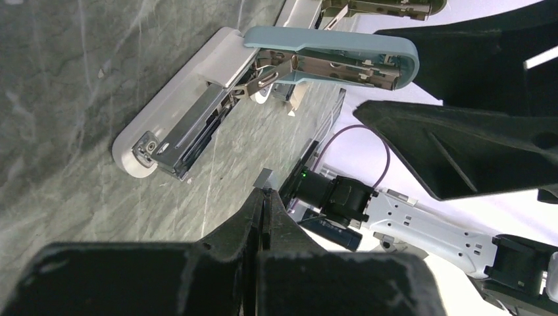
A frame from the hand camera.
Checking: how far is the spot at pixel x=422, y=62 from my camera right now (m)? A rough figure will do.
0.17 metres.

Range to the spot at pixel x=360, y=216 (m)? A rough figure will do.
0.49 metres.

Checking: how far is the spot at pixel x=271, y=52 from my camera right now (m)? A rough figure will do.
0.16 metres.

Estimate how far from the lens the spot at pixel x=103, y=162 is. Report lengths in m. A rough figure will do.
0.13 metres.

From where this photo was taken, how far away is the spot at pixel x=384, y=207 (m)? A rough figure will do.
0.49 metres.

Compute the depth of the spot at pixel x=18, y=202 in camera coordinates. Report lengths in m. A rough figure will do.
0.11 metres.

